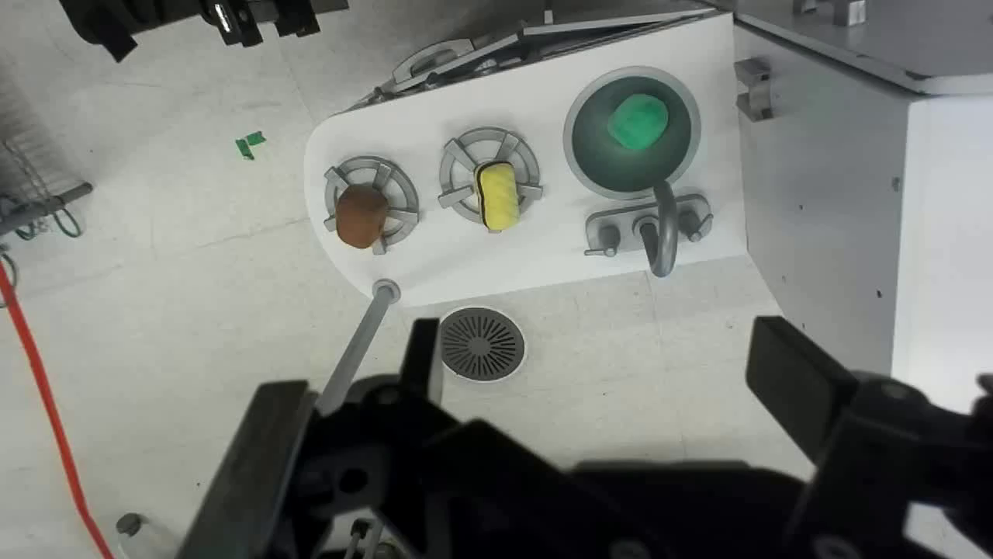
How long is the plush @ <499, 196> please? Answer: 8.2 cm
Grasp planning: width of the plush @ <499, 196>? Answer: 4.8 cm
